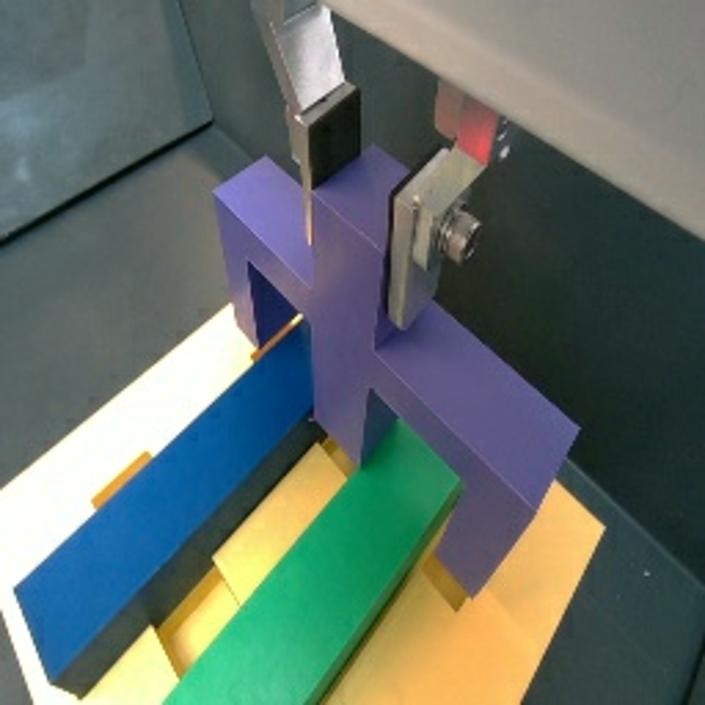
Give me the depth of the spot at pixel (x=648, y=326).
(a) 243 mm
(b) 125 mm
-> (a)
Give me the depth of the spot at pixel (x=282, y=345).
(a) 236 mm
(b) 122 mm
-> (a)
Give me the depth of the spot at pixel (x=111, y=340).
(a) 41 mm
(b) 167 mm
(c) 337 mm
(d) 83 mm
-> (c)
